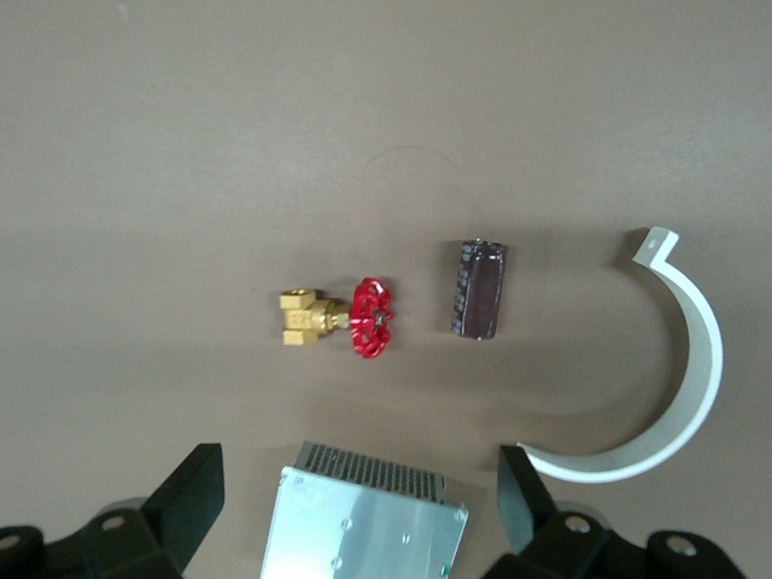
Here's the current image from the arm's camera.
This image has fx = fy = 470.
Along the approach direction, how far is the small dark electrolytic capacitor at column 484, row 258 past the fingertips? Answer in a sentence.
Along the tool axis, the small dark electrolytic capacitor at column 484, row 258 sits beyond the tool tip by 13.7 centimeters.
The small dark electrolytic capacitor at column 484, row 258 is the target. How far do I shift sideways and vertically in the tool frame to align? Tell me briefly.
Go 6.9 centimeters to the right and 7.3 centimeters up.
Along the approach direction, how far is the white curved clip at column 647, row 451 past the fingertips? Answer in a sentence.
Along the tool axis, the white curved clip at column 647, row 451 sits beyond the tool tip by 15.2 centimeters.
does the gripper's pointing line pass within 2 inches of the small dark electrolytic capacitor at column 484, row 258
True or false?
false
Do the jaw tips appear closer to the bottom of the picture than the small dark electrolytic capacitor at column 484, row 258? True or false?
True.
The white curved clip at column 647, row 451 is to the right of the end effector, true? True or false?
true
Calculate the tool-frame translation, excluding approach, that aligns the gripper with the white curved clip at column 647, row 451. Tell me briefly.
You'd move 18.8 centimeters to the right and 6.0 centimeters down.
